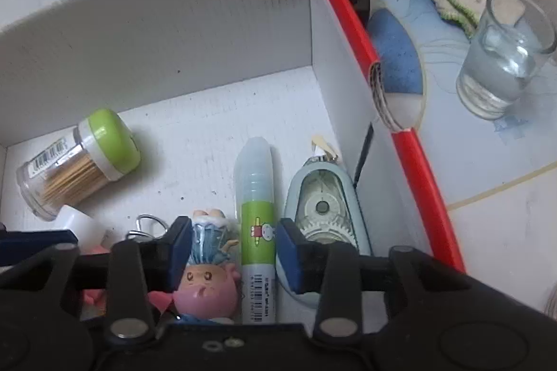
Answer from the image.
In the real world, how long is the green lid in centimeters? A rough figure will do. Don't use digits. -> Four centimetres.
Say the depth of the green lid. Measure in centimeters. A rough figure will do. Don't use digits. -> Twenty-one centimetres.
